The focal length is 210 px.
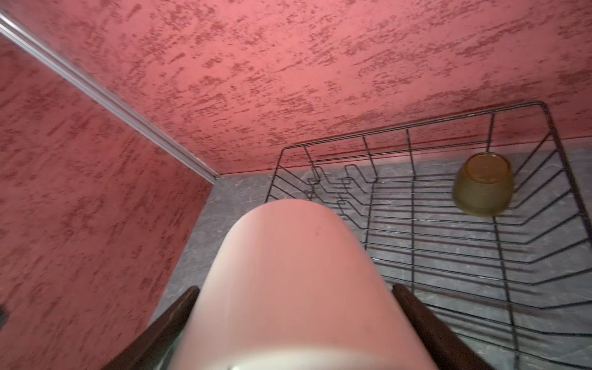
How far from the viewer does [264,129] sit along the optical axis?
0.554m

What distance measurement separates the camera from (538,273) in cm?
28.3

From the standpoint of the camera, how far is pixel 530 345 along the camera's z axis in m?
0.257

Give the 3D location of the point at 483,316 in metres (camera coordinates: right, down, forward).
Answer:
(0.266, 0.178, 0.288)

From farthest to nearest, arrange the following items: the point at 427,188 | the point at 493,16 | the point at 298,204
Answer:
the point at 427,188 → the point at 493,16 → the point at 298,204

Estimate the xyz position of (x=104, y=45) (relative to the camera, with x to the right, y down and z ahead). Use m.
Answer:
(-0.423, -0.282, 0.466)

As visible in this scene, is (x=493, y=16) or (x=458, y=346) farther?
(x=493, y=16)

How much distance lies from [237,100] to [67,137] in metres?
0.491

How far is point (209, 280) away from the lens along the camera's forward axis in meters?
0.077

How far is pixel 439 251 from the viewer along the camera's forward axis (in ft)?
1.150

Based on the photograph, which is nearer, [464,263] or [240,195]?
[464,263]

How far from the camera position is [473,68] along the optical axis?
303mm

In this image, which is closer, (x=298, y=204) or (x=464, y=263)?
(x=298, y=204)

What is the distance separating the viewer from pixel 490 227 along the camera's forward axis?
0.331 meters

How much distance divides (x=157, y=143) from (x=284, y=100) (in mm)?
544

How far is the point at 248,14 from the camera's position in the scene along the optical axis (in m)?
0.322

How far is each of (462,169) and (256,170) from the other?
1.988 ft

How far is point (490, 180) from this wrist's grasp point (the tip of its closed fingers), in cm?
32.4

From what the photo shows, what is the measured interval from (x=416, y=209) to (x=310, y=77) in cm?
31.1

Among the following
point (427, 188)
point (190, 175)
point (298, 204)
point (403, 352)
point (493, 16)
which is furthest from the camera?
point (190, 175)

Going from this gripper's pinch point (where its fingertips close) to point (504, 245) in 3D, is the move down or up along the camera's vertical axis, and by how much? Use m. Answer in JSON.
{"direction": "down", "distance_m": 0.042}

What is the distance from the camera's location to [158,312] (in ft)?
2.113

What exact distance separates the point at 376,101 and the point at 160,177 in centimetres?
73.8

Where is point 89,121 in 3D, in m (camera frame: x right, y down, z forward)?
(-0.586, -0.157, 0.600)

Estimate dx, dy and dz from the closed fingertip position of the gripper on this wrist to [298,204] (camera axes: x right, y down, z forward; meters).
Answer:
(0.004, -0.039, 0.005)

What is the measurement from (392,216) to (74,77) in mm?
871

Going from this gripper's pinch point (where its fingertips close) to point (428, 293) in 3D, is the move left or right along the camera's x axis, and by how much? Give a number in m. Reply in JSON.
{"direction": "right", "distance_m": 0.218}
